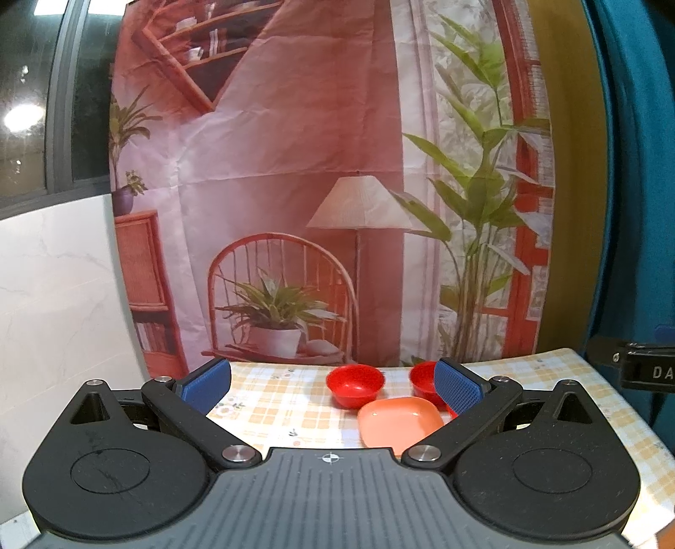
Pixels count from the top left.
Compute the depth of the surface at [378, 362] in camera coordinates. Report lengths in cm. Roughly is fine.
80 cm.
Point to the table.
[274, 406]
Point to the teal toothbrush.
Can't see any teal toothbrush.
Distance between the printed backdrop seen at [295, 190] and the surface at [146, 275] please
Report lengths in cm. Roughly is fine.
50 cm.
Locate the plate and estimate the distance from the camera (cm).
[399, 425], 51 cm
